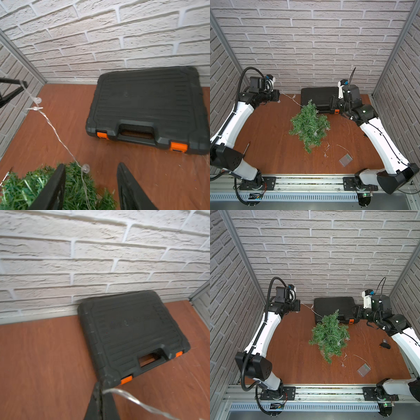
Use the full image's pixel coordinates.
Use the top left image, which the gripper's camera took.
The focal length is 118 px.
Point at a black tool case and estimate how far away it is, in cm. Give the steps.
Position in the image: (148, 101)
Edge pixels: (147, 145), (161, 67)
Apparent span = √((161 − 147)² + (145 − 67)²) = 79 px
True span ≈ 27.2 cm
Depth = focal length × true span / apparent span = 118 × 27.2 / 79 = 40.6 cm
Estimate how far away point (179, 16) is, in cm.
30.7
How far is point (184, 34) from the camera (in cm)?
33.7
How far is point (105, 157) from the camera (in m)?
0.431
